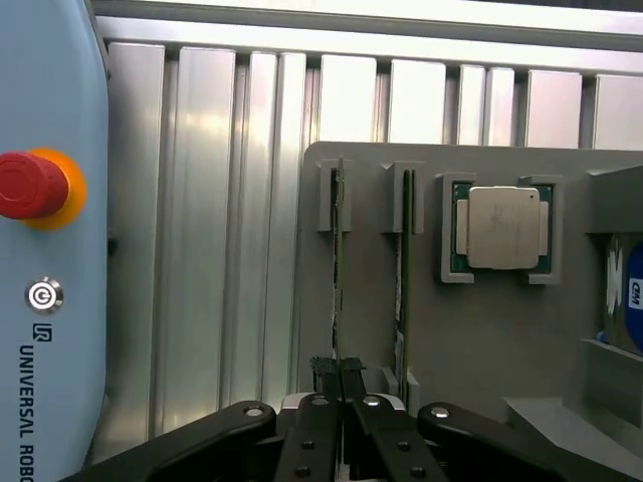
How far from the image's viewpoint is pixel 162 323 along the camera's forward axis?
22.3 centimetres

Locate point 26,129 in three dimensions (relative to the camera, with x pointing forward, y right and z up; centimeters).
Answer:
(18.1, -13.6, 5.4)

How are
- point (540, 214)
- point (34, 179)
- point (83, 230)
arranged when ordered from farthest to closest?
point (540, 214) → point (83, 230) → point (34, 179)

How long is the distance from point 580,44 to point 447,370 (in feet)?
0.669

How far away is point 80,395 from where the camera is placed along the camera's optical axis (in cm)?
18.8

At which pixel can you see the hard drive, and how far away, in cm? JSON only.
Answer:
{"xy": [628, 291], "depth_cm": 20.0}

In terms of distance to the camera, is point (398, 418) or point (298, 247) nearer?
point (398, 418)

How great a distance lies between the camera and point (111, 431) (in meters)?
0.223

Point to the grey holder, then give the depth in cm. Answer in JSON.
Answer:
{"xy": [482, 342], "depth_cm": 21.9}

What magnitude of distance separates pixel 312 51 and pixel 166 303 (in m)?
0.165

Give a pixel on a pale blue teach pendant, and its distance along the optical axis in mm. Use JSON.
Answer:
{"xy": [50, 302], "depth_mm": 185}

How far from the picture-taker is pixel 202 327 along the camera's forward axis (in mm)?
224

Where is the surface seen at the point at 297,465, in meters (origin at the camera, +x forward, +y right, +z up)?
(0.076, -0.004, -0.043)

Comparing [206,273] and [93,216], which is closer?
[93,216]

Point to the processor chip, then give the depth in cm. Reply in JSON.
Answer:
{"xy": [501, 227], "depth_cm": 20.5}

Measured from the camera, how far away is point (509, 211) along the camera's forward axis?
8.05 inches

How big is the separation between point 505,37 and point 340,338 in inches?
7.76

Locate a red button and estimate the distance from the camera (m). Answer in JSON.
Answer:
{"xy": [30, 185], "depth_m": 0.163}

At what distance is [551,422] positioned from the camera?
200 mm

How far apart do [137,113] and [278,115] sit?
7.9 centimetres

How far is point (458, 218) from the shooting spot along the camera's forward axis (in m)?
0.206

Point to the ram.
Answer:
[339,261]

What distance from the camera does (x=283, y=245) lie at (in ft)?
0.734
